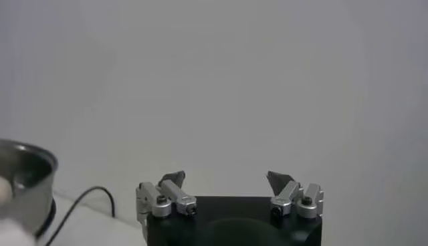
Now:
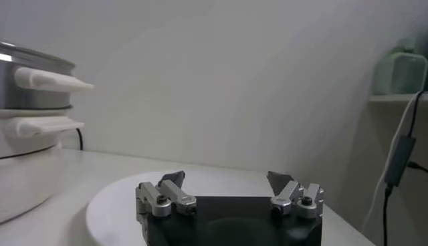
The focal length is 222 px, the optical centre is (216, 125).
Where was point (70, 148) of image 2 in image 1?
[101, 212]
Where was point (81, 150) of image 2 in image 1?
[113, 217]
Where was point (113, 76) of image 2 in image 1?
[147, 137]
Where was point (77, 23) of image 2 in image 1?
[116, 74]
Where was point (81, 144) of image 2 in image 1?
[112, 209]
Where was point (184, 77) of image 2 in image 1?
[232, 145]
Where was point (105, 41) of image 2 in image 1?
[141, 94]
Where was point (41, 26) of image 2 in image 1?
[86, 79]
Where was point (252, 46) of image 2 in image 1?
[340, 105]
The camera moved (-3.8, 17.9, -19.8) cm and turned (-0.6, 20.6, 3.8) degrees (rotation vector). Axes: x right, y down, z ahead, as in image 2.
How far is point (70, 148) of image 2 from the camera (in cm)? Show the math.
Match in image 1: (101, 212)
Lens distortion: small
Without the rotation = (101, 212) rotated by (0.6, -20.6, -3.8) degrees = (-20, 249)
Parallax in y = 249 - 148 = 101 px
Pixels from centre = 249 - 125 = 124 px
Depth = (focal length * move down - pixels from centre * move ahead) / parallax = (222 * 17.9 - 124 * (-19.8)) / 101 = (3973.8 - (-2455.2)) / 101 = 6429 / 101 = 63.7 cm
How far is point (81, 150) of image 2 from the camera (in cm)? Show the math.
Match in image 1: (113, 217)
Lens distortion: small
Without the rotation = (113, 217) rotated by (0.6, -20.6, -3.8) degrees = (1, 252)
Parallax in y = 252 - 150 = 102 px
Pixels from centre = 252 - 125 = 127 px
Depth = (focal length * move down - pixels from centre * move ahead) / parallax = (222 * 17.9 - 127 * (-19.8)) / 102 = (3973.8 - (-2514.6)) / 102 = 6488.4 / 102 = 63.6 cm
